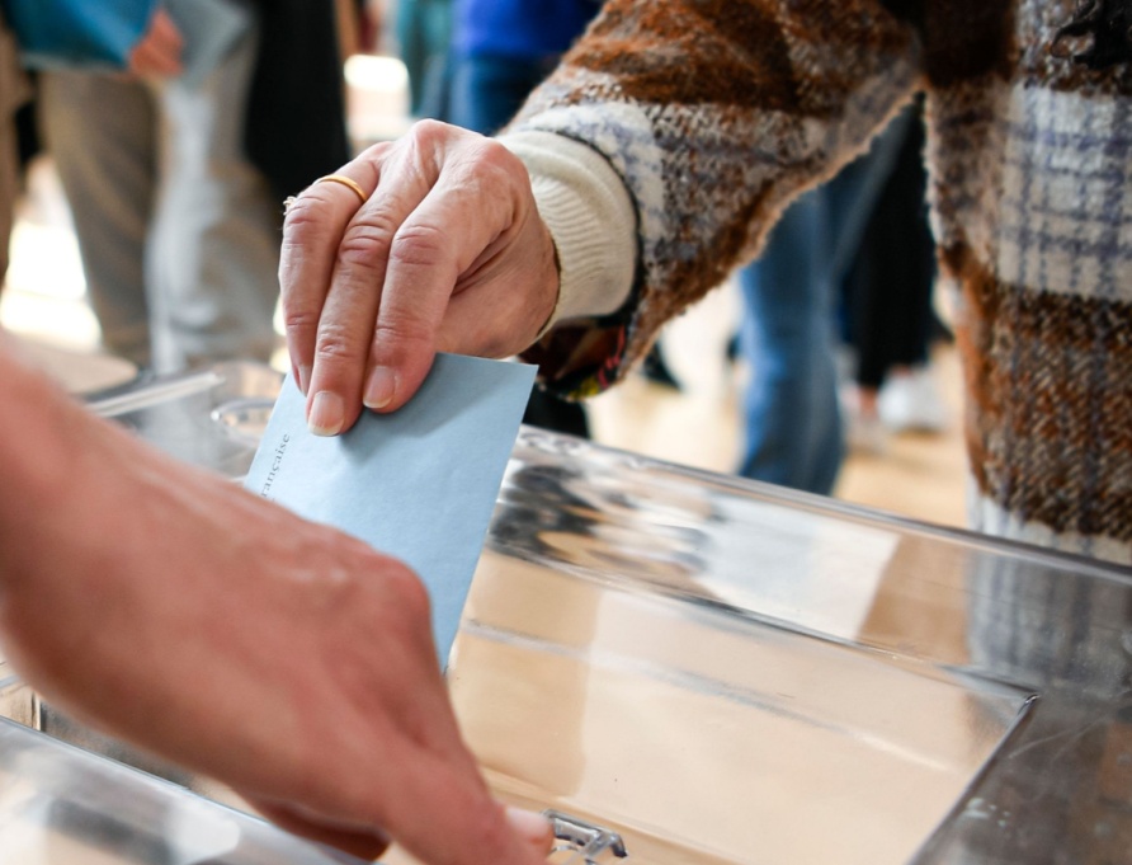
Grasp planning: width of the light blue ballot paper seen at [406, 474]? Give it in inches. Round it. Around 4 in
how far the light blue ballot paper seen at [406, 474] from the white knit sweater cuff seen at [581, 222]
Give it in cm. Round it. Around 15 cm
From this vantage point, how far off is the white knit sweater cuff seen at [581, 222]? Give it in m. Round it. Around 0.75 m
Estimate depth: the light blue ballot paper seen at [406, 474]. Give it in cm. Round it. Around 65 cm
